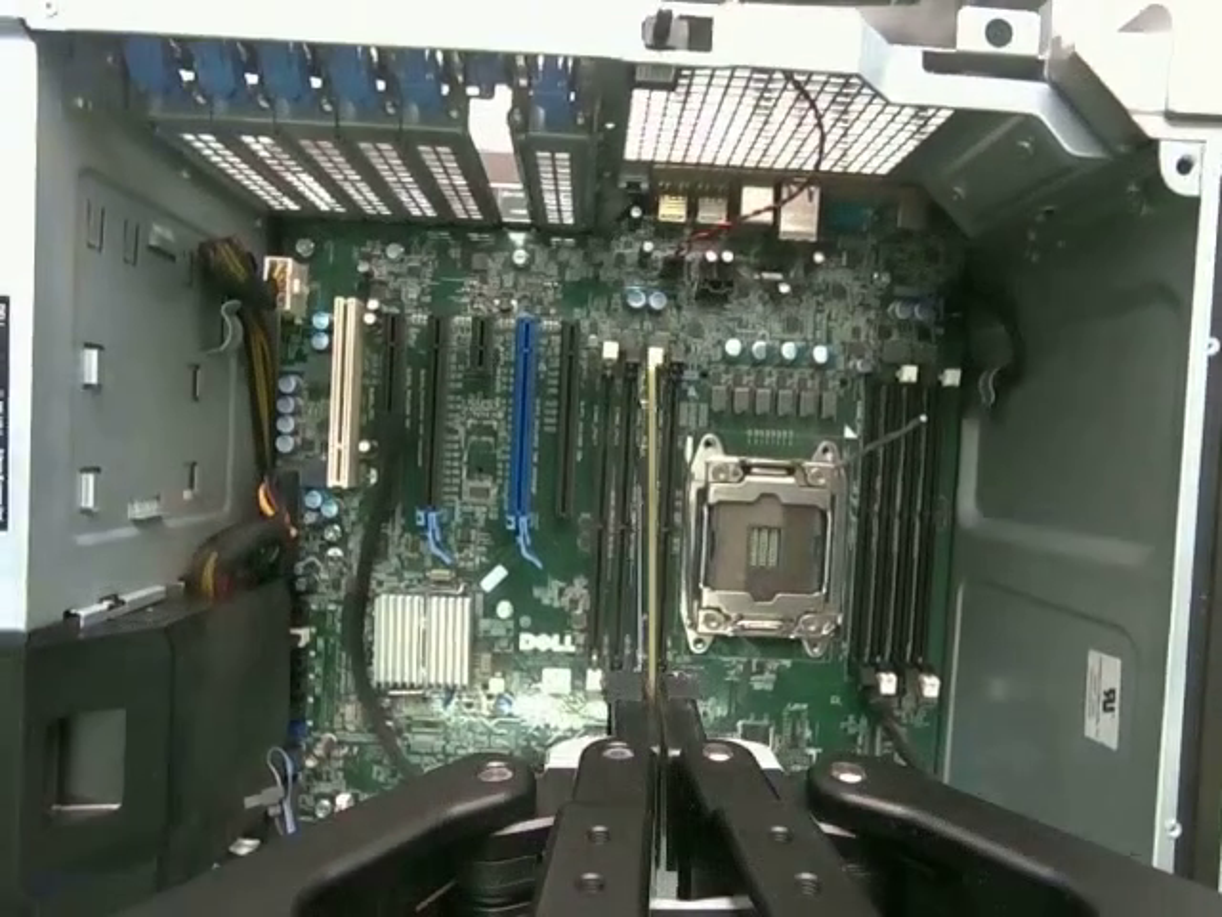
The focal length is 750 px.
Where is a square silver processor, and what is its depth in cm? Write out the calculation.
Position in the image: (766, 530)
Edge pixels: (760, 636), (768, 458)
Size in the image = sqrt((768 - 760)^2 + (636 - 458)^2) = 178 px
True size: about 8.4 cm
Depth = focal length * true size / size in the image = 750 * 8.4 / 178 = 35.4 cm
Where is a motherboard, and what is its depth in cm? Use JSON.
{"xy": [680, 447], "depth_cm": 35.6}
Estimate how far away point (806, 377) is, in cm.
35.6
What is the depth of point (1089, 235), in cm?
26.4
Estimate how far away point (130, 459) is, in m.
0.255
